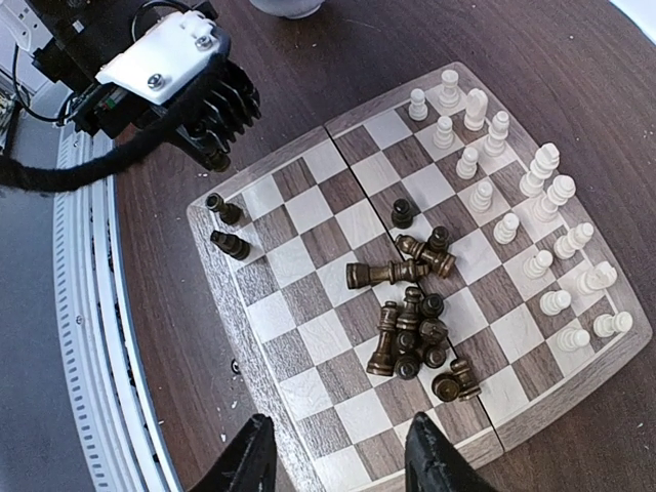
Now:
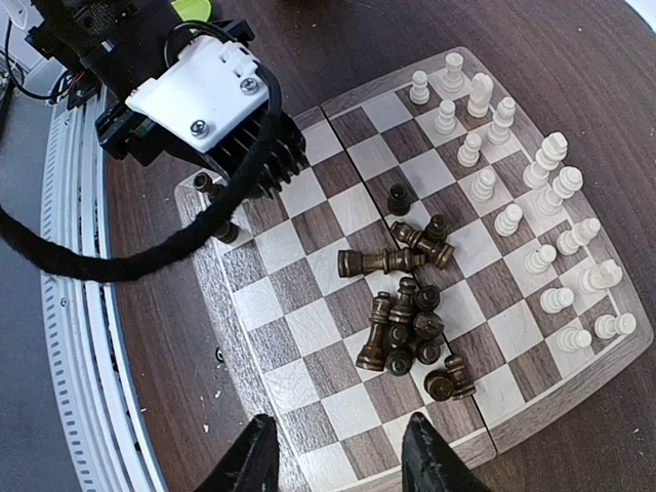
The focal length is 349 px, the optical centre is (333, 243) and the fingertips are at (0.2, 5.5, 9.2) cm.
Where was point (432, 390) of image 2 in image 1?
[439, 392]
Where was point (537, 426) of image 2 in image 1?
[542, 424]
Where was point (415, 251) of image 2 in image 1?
[419, 262]
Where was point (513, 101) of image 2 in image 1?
[507, 115]
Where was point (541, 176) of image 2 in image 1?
[536, 185]
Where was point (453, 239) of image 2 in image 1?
[454, 249]
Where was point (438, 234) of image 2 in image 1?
[440, 244]
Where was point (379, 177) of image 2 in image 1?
[383, 193]
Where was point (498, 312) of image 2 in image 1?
[500, 316]
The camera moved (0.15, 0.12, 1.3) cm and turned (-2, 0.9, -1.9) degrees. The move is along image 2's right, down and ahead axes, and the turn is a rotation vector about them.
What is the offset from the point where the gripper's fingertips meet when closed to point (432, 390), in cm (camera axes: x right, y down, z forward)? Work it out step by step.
Match in image 1: (439, 392)
Lens distortion: too large to triangulate
Estimated depth ≈ 16.9 cm
Right of the camera ≈ 5.3 cm
Down from the camera ≈ 7.8 cm
Offset = (right, down, depth) − fingertips = (5.3, 7.8, 16.9) − (0.2, 5.5, 9.2) = (5.1, 2.3, 7.7) cm
Between the fingers? no
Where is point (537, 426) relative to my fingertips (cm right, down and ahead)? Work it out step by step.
Match in image 1: (542, 424)
Lens distortion: large, but it mostly cancels out here
Corrected for the turn = (542, 424) rotated by (2, -0.9, 1.9) degrees = (525, 414)
Parallax in x = 525 − 537 = -12 px
Pixels from centre = 525 − 333 = 192 px
Depth = (focal length × move right − pixels from centre × move ahead) / parallax = (349 × 0.15 − 192 × 1.3) / (-12) = (52.35 − 249.6) / (-12) = -197.25 / (-12) = 16.4 cm
Right of the camera ≈ 12.2 cm
Down from the camera ≈ 11.0 cm
Offset = (right, down, depth) − fingertips = (12.2, 11.0, 16.4) − (0.2, 5.5, 9.2) = (12.0, 5.5, 7.2) cm
Between the fingers? no
